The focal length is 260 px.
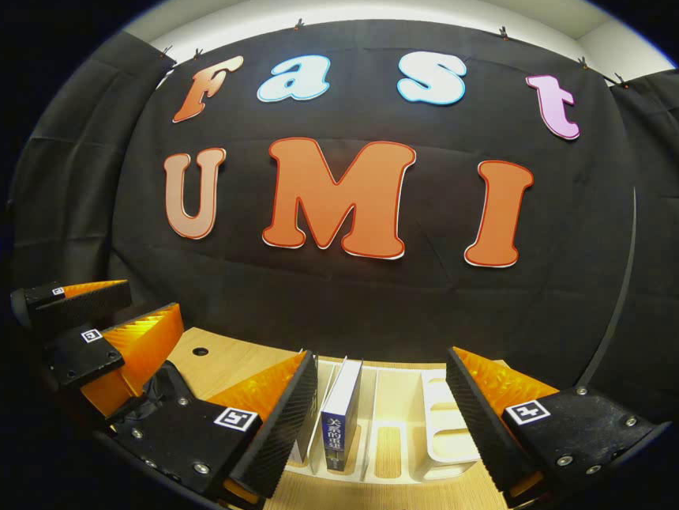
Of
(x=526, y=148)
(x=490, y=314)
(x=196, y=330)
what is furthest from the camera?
(x=196, y=330)

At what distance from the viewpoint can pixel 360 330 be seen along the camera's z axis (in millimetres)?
626

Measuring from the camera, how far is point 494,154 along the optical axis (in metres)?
0.433

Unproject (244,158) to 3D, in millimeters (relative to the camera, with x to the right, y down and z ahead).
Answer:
(-242, -265, 558)

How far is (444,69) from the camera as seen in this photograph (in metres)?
0.406

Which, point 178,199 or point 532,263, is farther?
point 178,199

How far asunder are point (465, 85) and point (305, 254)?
59.4 centimetres

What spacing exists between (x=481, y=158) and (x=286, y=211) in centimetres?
44.9

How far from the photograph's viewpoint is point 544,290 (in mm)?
478

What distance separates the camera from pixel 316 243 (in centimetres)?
57.3

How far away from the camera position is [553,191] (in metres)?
0.417

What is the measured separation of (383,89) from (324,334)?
2.303 ft

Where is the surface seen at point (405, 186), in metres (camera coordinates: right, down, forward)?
(0.132, -0.160, 0.491)

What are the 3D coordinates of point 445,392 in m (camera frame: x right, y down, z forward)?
(0.154, 0.241, 0.311)

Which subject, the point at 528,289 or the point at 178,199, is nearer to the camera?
the point at 528,289

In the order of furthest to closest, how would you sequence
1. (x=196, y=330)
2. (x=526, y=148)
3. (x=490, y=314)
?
(x=196, y=330) > (x=490, y=314) > (x=526, y=148)

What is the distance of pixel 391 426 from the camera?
0.379 meters

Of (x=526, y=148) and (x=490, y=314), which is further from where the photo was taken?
(x=490, y=314)

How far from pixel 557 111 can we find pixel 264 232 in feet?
2.757

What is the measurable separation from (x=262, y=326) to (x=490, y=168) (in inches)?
29.47

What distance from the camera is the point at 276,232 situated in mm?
587

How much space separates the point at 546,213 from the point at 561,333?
407 millimetres

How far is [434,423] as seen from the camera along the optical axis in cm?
25.8
